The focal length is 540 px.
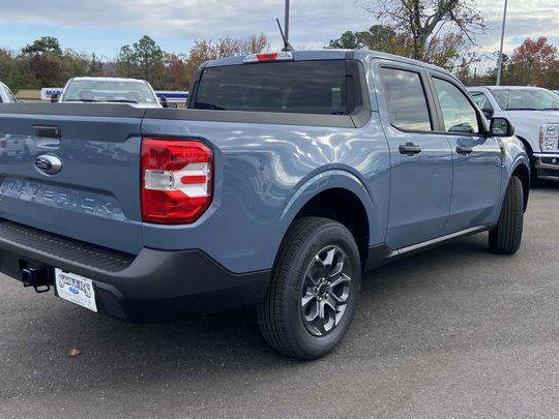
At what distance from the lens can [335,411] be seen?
8.85ft

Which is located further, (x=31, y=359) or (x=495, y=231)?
(x=495, y=231)

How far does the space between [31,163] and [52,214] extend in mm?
326

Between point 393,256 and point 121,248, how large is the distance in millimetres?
2011

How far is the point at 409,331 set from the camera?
3.68 metres

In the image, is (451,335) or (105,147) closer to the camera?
(105,147)

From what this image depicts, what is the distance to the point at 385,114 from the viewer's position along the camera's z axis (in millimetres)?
3680

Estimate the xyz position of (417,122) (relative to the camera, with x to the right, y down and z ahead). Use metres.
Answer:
(1.03, -0.65, 4.07)

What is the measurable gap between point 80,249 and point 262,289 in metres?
0.96

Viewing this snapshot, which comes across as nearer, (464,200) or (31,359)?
(31,359)

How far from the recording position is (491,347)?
3.45 meters

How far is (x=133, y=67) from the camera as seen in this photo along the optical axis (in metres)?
61.9

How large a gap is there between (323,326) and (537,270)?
9.55ft

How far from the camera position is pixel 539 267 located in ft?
17.3

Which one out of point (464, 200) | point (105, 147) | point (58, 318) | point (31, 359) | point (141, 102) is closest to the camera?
point (105, 147)

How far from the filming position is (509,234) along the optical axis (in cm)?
552

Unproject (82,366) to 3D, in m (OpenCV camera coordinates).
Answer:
(-1.12, 0.89, 3.07)

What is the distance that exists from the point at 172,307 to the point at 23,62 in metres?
64.7

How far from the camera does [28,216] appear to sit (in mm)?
3099

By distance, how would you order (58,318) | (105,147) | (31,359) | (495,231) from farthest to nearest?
1. (495,231)
2. (58,318)
3. (31,359)
4. (105,147)

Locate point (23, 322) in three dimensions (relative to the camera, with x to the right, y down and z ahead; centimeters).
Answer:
(-173, 76, 363)

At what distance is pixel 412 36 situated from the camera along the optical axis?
48.1 feet

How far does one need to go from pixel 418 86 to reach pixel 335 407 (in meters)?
2.55
